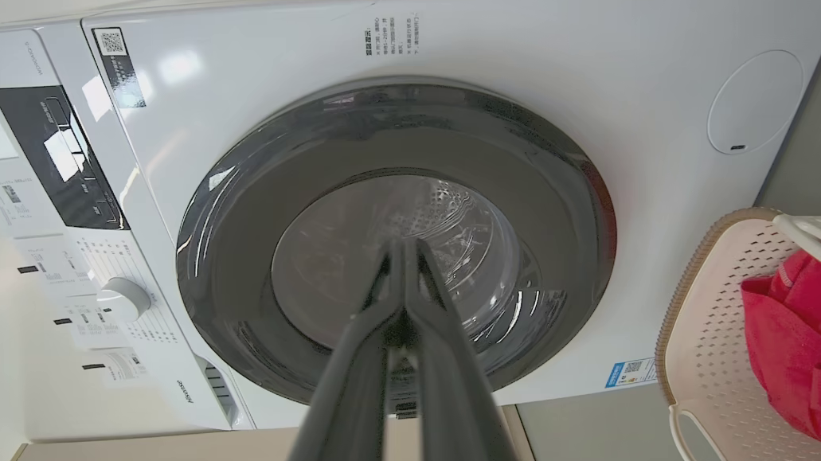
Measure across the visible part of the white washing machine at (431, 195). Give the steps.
Actual size ≈ 71.0 cm
Edges: (66, 224), (769, 169)
Size in the image = sqrt((769 - 66)^2 + (224 - 169)^2) = 705 px
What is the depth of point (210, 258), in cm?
36.7
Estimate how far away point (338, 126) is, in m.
0.294
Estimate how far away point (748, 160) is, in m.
0.367
